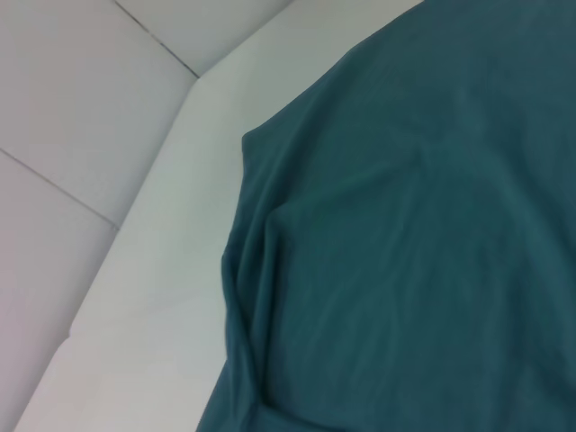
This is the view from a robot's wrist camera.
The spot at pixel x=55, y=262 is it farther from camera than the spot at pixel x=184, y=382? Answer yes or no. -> yes
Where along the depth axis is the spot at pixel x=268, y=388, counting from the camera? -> The depth of the spot at pixel x=268, y=388 is 39.8 cm.
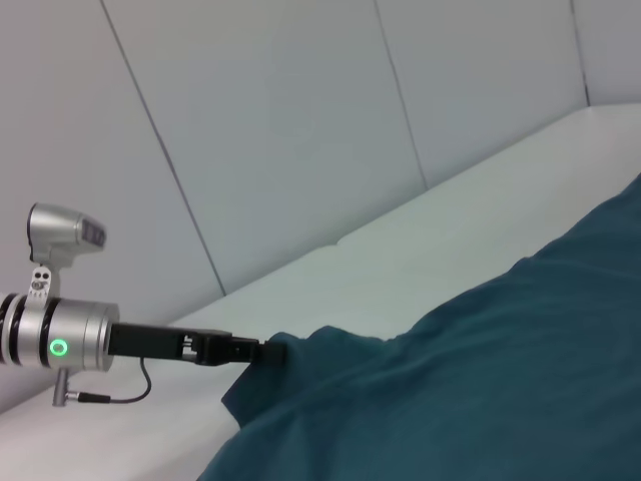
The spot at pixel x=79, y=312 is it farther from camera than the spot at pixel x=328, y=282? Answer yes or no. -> no
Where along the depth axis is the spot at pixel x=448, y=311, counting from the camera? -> The depth of the spot at pixel x=448, y=311 is 60.9 cm.
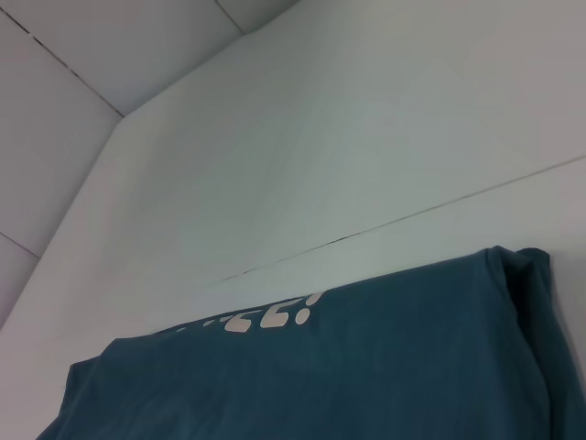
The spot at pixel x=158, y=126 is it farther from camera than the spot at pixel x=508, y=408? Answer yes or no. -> yes
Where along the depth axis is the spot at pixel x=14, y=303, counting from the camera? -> The depth of the spot at pixel x=14, y=303 is 99.5 cm.
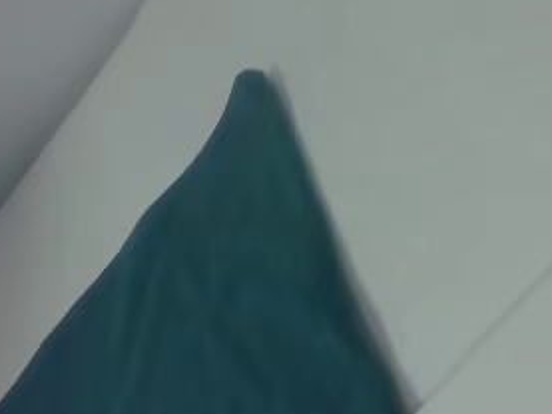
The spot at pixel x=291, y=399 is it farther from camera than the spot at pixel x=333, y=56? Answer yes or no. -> no
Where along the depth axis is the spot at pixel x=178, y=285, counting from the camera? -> The depth of the spot at pixel x=178, y=285 is 59.7 cm.
